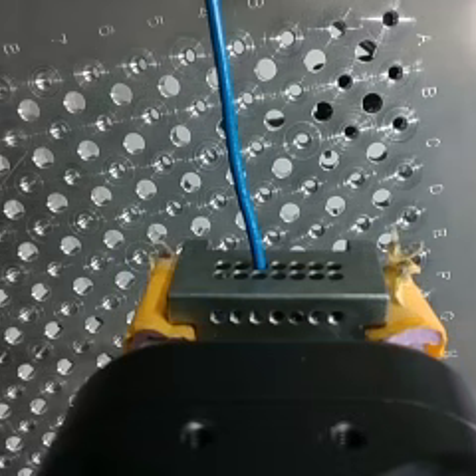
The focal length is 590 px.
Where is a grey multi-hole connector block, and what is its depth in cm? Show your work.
Position in the image: (314, 298)
Endpoints: (171, 290), (385, 290)
Size in the image = 385 - 171 = 214 px
Real size ≈ 4.3 cm
Depth = focal length × real size / size in the image = 590 × 4.3 / 214 = 11.9 cm
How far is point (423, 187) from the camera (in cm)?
25.6
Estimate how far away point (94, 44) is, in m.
0.24
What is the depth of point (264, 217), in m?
0.26
